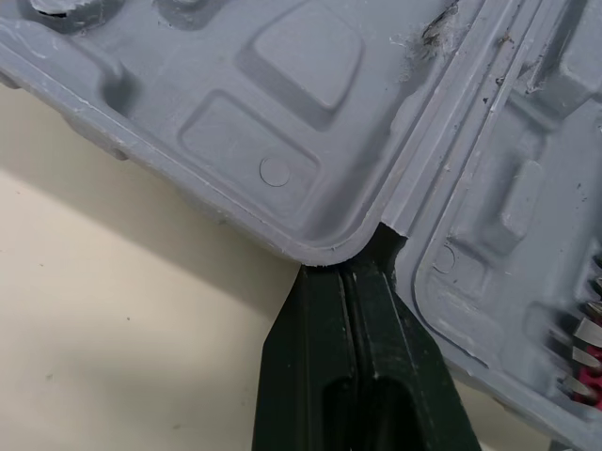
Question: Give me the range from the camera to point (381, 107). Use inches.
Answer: 4.1 inches

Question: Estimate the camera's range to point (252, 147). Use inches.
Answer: 3.7 inches

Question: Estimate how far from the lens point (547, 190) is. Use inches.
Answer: 4.6 inches

